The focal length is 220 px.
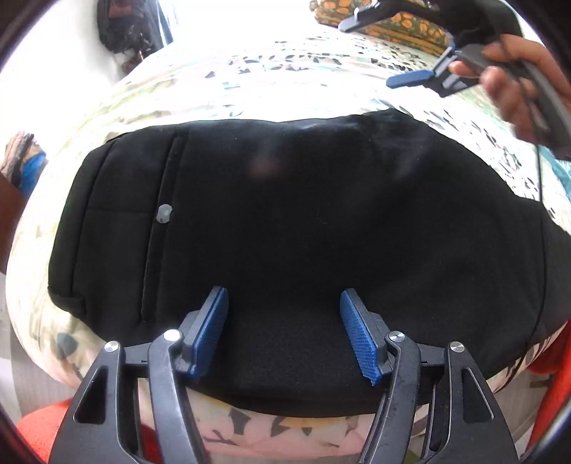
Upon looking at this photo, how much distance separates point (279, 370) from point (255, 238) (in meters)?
0.070

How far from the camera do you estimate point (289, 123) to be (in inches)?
5.63

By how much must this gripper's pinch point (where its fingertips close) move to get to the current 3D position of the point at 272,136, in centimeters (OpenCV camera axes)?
(-0.7, -9.9, 0.1)

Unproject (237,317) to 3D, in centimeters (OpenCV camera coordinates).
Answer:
(-2.3, 4.2, 10.6)

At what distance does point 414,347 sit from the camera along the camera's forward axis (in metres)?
0.062

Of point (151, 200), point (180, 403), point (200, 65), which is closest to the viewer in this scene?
point (180, 403)

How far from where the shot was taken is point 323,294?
112mm

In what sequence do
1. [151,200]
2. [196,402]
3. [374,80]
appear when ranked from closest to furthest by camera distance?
[196,402]
[151,200]
[374,80]

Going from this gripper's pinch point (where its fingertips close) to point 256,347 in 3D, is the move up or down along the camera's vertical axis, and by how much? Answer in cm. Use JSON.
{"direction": "down", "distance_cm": 2.0}

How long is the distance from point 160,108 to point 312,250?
1.056 feet

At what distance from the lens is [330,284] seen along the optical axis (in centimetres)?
11.4

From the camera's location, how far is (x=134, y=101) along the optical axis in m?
0.288

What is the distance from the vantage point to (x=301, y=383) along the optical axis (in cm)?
8.9

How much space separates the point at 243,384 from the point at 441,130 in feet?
1.218

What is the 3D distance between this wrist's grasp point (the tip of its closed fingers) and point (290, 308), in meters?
0.022

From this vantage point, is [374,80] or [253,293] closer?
[253,293]

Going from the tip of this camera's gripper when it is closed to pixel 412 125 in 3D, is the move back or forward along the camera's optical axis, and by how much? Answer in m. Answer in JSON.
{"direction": "forward", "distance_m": 0.037}

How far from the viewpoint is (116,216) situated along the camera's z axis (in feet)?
0.365

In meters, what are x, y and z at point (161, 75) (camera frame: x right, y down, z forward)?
(-0.267, -0.355, 0.333)

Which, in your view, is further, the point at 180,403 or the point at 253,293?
the point at 253,293

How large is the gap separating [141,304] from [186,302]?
1.12 inches

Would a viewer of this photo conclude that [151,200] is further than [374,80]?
No

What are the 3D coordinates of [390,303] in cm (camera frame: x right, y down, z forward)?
(6.1, 3.8, 10.9)

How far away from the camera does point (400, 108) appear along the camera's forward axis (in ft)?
0.818

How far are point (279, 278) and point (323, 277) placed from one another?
0.023m

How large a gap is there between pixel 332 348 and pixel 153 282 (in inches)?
4.00

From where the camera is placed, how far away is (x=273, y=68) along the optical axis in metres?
0.305
